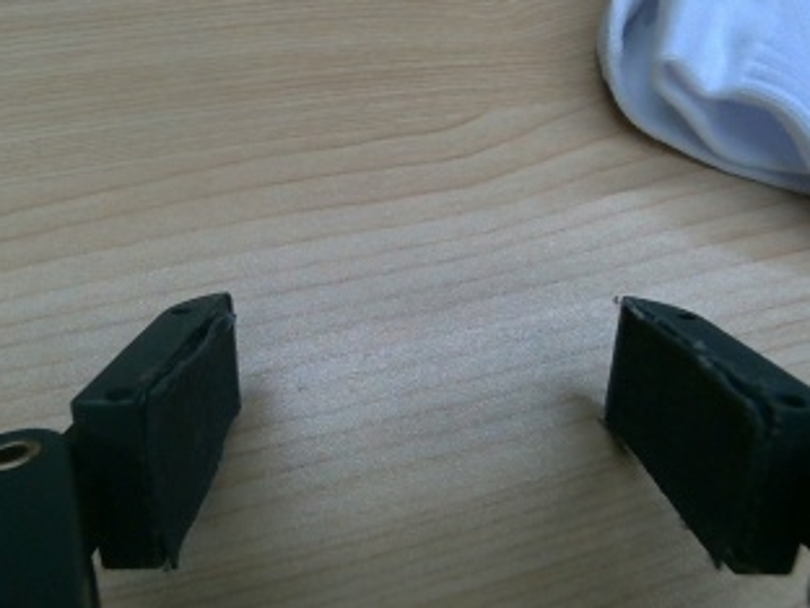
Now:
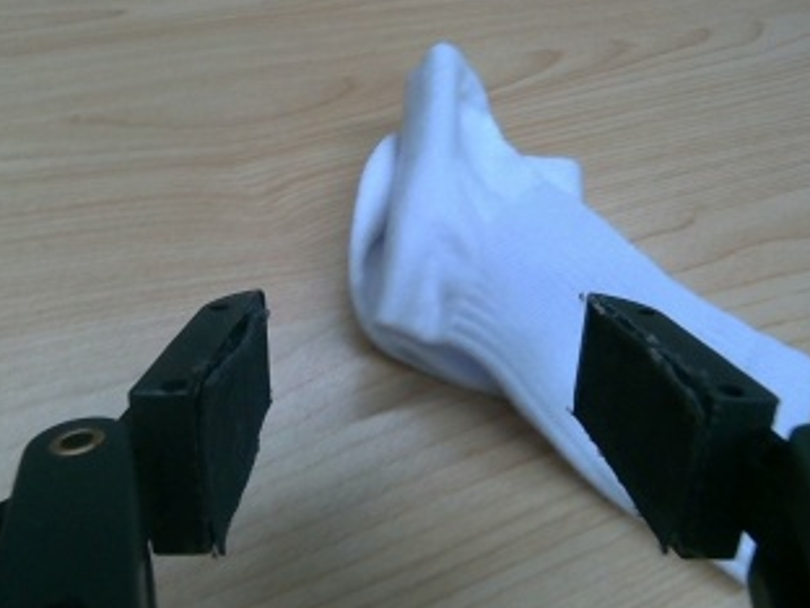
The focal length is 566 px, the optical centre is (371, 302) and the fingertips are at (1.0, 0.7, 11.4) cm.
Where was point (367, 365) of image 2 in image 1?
[615, 146]
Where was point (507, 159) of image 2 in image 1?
out of view
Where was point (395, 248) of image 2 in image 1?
[673, 4]
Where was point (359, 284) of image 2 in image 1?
[619, 54]
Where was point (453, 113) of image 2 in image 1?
out of view
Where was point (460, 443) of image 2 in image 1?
[720, 225]
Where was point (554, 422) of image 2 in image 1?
out of view
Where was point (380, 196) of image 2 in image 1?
out of view
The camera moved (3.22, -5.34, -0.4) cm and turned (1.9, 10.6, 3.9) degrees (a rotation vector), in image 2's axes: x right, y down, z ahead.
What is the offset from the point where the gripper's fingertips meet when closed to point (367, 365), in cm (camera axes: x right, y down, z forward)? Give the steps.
Match in image 1: (615, 146)
Lens distortion: small
With the camera's turn undone = (615, 146) rotated by (-1.9, -10.6, -3.9) degrees = (488, 163)
Parallax in y = 163 − 365 = -202 px
Pixels from centre = 163 − 302 = -139 px
Depth = (focal length × move down − pixels from centre × move ahead) ÷ parallax = (566 × (-5.34) − (-139) × (-0.4)) ÷ (-202) = (-3022.44 − 55.6) ÷ (-202) = -3078.04 ÷ (-202) = 15.2 cm
Right of the camera = (x − centre x) × depth ÷ focal length = (367 − 371) × 15.2 ÷ 566 = -0.1 cm
Down from the camera = (y − centre y) × depth ÷ focal length = (365 − 302) × 15.2 ÷ 566 = 1.7 cm
From the fingertips = (right, down, depth) − fingertips = (-0.1, 1.7, 15.2) − (1.0, 0.7, 11.4) = (-1.1, 1.0, 3.8) cm
Would the fingertips close on that exact spot? no
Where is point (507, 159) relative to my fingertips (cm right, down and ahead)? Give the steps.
Match in image 1: out of view, so can't triangulate
Estimated depth ≈ 16.9 cm
Right of the camera = (x − centre x) × depth ÷ focal length = (507 − 371) × 16.9 ÷ 566 = 4.1 cm
Down from the camera = (y − centre y) × depth ÷ focal length = (159 − 302) × 16.9 ÷ 566 = -4.3 cm
From the fingertips = (right, down, depth) − fingertips = (4.1, -4.3, 16.9) − (1.0, 0.7, 11.4) = (3.1, -5.0, 5.5) cm
Would the fingertips close on that exact spot? no
